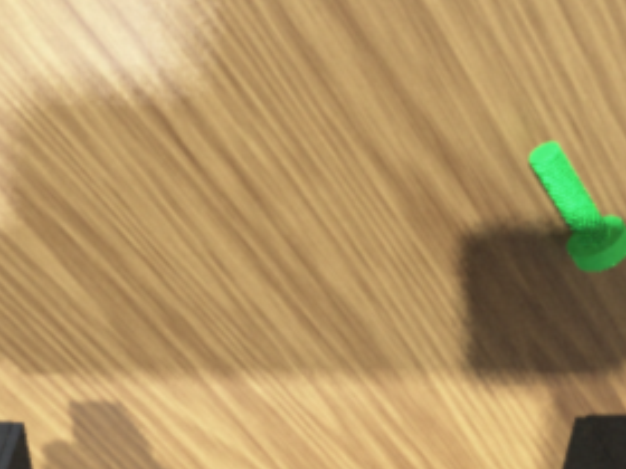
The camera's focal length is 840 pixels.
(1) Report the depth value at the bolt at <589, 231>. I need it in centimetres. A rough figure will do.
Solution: I'd estimate 17 centimetres.
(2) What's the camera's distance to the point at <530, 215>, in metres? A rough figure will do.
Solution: Approximately 0.17 metres.
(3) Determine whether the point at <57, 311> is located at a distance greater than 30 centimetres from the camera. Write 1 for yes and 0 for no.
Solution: 0
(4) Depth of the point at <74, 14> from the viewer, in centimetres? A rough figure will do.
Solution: Close to 15 centimetres.
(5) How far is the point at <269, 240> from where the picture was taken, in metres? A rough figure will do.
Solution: Maybe 0.17 metres.
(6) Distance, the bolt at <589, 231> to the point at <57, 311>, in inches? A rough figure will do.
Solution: Estimated: 4 inches.
